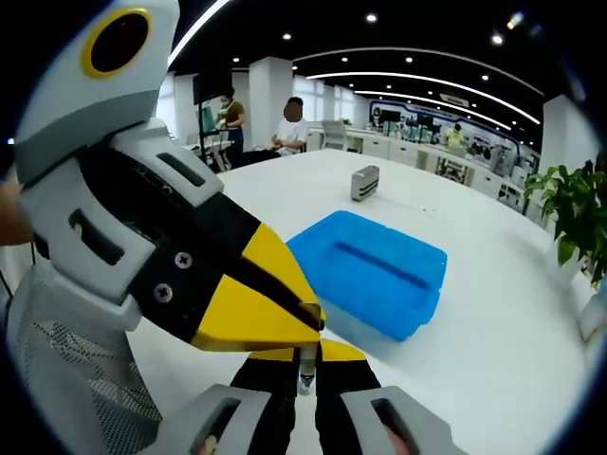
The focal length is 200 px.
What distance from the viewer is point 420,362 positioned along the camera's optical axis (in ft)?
0.48

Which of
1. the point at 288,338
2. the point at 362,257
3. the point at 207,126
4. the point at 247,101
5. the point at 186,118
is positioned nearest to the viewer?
the point at 288,338

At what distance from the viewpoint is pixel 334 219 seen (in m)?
0.28

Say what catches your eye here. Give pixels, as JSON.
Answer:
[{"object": "tweezers", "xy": [305, 375]}]

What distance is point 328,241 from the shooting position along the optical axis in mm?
285

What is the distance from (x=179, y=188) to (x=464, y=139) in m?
5.24

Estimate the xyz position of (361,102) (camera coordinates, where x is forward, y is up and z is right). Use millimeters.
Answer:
(4971, 4311, 1727)

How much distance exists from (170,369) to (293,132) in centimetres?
228.6

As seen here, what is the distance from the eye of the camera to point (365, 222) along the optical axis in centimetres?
26.8

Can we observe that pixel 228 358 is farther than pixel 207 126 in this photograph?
No

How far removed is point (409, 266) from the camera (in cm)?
24.3

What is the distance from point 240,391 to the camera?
0.05m

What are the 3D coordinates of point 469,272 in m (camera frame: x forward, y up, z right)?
(0.247, -0.051, 0.267)

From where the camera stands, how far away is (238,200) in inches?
17.88

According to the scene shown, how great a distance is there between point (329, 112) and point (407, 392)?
6.05 metres

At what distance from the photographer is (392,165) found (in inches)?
32.17

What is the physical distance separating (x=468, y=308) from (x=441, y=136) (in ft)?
16.83

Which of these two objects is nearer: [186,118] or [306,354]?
[306,354]
